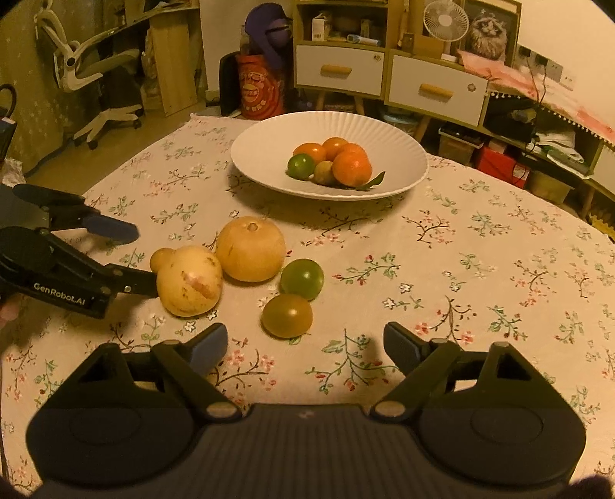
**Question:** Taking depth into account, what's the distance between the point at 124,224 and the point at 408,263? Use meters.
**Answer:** 0.257

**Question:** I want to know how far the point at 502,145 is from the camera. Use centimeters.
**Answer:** 85.8

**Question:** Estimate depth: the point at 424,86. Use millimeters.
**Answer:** 842

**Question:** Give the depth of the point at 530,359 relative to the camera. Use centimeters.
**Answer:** 15.5

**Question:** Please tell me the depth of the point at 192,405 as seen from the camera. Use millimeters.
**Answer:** 55

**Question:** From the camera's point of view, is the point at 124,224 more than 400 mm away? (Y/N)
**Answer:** N

